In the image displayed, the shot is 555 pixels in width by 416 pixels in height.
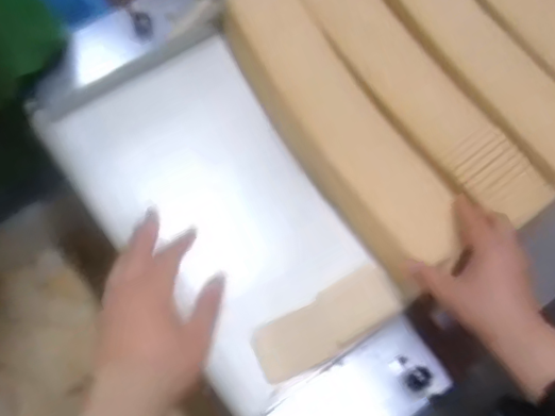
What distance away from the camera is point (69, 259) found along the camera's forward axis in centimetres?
97.4

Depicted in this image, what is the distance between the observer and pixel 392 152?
0.60 m

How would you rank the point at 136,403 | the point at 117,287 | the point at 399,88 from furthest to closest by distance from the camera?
the point at 399,88, the point at 117,287, the point at 136,403

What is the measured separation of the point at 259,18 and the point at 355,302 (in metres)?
0.31

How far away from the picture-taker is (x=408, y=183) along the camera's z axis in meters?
0.58

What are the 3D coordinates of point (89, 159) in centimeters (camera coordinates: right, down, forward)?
(-19.6, -4.8, 64.6)

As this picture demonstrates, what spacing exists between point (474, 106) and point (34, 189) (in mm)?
661

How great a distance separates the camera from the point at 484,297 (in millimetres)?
496

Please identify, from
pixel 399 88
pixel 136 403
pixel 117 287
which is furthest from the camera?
pixel 399 88

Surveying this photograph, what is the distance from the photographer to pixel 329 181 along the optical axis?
1.996 ft

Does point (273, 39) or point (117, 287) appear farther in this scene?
point (273, 39)

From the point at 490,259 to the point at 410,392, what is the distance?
0.15 m

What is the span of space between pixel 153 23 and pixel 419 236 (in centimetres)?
37.5

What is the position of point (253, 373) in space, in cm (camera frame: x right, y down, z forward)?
(-2.2, 15.6, 55.3)

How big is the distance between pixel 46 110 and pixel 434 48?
414 millimetres

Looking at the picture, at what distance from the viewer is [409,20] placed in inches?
26.74

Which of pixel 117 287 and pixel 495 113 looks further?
pixel 495 113

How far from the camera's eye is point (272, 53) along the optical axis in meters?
0.63

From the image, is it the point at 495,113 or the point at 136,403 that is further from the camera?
the point at 495,113

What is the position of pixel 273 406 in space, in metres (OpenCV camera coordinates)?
(-0.003, 0.187, 0.550)

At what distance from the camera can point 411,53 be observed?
0.65 m

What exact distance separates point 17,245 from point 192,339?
641mm

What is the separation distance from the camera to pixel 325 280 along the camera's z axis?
59.0 cm
